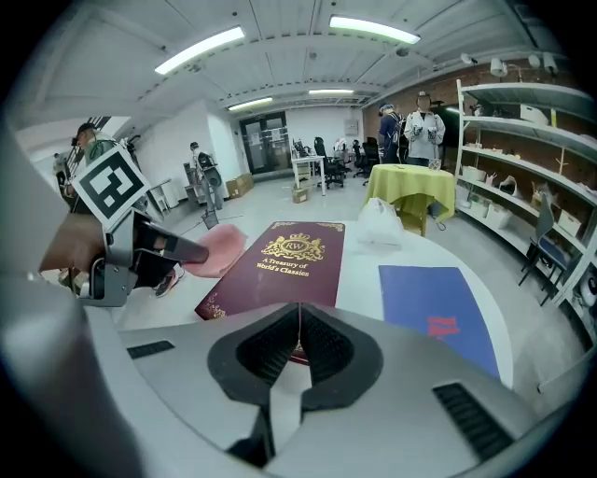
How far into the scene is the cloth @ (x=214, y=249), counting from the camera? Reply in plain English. Its depth is about 21cm.
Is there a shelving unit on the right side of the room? Yes, a white shelving unit stands along the right side.
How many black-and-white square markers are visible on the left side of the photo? Just one.
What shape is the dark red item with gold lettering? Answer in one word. Rectangular
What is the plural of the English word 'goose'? The plural of 'goose' is 'geese'.
